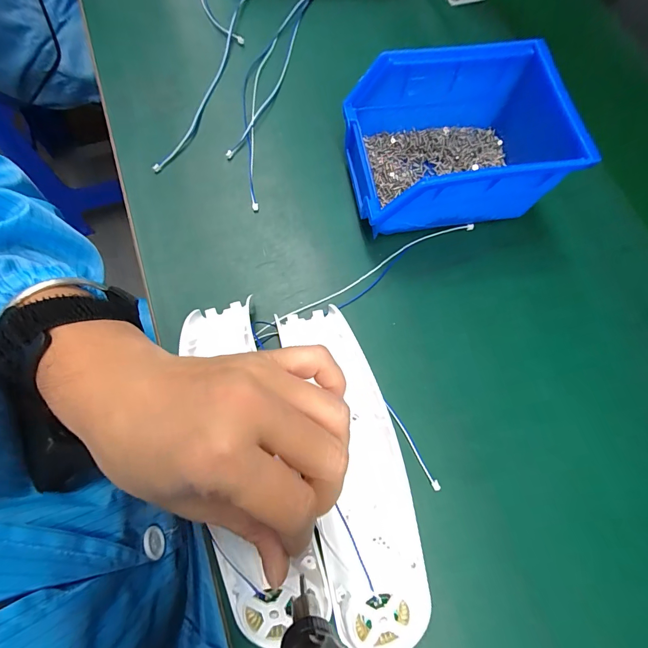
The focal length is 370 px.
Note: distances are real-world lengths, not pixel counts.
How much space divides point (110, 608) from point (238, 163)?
0.305 metres

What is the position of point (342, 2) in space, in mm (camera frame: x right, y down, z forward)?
(19, -327, 371)

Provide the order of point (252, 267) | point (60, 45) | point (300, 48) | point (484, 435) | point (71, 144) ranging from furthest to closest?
point (71, 144)
point (60, 45)
point (300, 48)
point (252, 267)
point (484, 435)

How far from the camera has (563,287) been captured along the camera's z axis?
281mm

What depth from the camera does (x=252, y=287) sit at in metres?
0.266

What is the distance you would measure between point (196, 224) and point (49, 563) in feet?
0.723

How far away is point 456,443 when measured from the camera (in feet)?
0.797

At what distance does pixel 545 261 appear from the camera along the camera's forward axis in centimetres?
28.7

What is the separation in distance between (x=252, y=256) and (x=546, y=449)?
0.809 feet

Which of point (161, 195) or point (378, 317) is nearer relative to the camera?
point (378, 317)

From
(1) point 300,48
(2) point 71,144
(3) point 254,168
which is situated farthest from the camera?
(2) point 71,144

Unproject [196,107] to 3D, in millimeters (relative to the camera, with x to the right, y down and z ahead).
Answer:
(-110, -187, 315)

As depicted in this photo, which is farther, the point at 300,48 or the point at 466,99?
the point at 300,48

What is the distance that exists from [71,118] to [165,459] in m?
1.265

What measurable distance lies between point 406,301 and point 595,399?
148 mm

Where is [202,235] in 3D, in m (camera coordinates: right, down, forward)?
(-0.093, -0.068, 0.280)

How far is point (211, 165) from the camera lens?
301 millimetres

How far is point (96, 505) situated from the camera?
0.191 m

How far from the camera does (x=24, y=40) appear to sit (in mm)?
558

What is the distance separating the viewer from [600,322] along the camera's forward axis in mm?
274

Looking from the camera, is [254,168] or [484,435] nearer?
[484,435]

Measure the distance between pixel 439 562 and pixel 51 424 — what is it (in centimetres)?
22.6

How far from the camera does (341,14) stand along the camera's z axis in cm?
36.4
